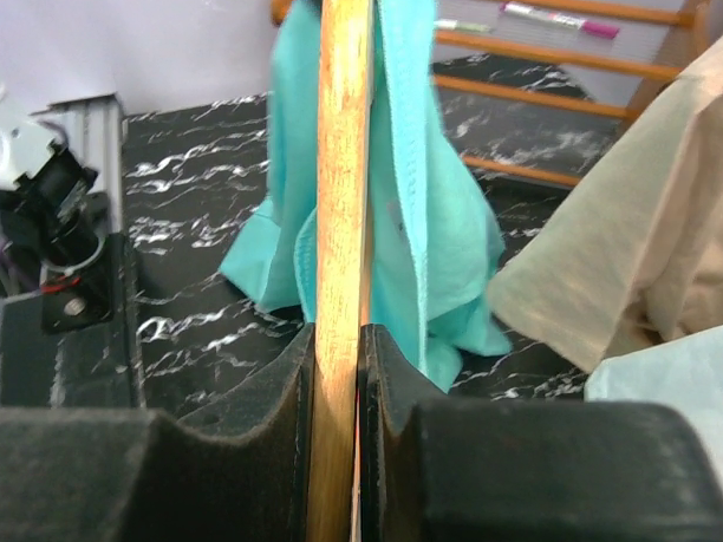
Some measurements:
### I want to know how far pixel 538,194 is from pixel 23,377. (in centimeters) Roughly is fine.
About 62 cm

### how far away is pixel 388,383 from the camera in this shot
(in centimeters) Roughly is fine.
About 9 cm

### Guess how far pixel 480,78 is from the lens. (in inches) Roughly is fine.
About 30 in

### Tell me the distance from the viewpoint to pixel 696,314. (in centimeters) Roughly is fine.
About 40 cm

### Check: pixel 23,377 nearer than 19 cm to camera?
No

